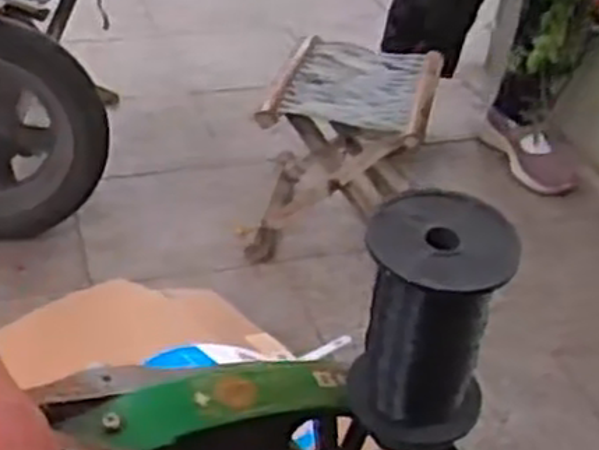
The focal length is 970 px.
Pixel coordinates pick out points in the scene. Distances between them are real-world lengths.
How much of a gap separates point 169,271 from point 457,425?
0.966 metres

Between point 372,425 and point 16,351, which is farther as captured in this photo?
point 16,351

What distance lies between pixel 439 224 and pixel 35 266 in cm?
105.5

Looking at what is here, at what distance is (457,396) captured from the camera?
41.2cm

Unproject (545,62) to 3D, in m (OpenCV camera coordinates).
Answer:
(0.306, -0.204, 1.238)

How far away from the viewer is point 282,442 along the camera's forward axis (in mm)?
453

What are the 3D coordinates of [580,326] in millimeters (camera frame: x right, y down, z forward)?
(346, 125, 1235)

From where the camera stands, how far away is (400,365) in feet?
1.308

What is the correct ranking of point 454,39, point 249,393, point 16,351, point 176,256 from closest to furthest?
point 249,393 → point 16,351 → point 176,256 → point 454,39

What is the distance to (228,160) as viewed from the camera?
1.585 m

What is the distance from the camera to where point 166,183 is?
4.913ft

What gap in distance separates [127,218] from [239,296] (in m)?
0.223

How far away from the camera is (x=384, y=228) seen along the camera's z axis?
375 millimetres

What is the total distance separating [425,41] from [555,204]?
12.73 inches

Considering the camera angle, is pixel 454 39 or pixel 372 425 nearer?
pixel 372 425

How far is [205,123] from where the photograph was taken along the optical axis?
5.400ft

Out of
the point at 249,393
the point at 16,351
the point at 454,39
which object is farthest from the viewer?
the point at 454,39

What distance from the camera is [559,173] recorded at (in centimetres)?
145.0

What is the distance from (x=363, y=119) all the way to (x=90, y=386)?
0.917 metres

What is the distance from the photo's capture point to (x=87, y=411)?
0.396 meters

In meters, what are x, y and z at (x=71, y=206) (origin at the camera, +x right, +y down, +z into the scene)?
(-0.320, -0.026, 1.351)

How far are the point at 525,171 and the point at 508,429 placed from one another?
0.516 m

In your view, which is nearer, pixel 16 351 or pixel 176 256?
pixel 16 351
